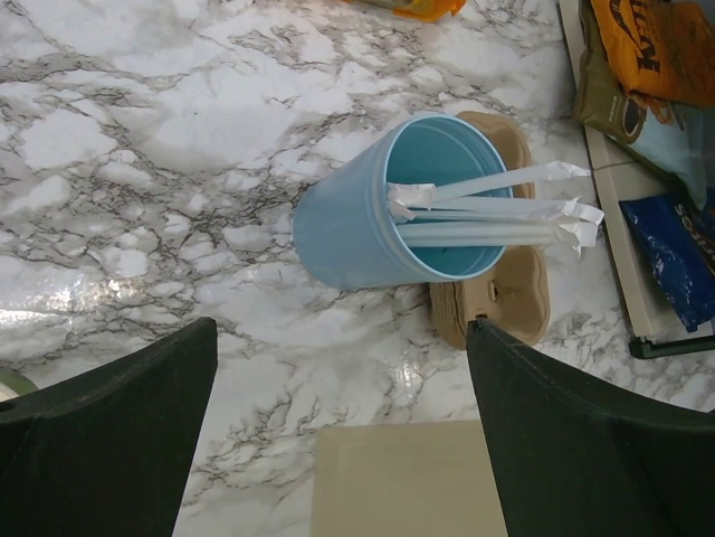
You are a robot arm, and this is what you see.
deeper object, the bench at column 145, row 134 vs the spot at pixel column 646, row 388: spot at pixel column 646, row 388
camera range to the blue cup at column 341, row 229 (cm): 30.7
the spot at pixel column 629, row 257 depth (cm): 57.0
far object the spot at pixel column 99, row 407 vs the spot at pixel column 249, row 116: spot at pixel column 249, row 116
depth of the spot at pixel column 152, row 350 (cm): 11.2
